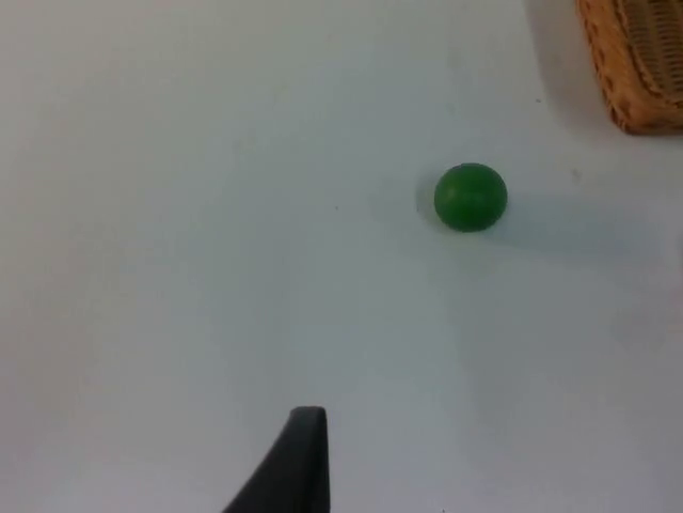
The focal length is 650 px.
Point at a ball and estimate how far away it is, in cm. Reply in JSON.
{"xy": [470, 197], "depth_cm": 39.2}
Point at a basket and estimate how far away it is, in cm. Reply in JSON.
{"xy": [639, 64], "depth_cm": 42.2}
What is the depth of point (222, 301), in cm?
38.8
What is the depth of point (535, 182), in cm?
44.7
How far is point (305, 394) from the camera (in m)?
0.377
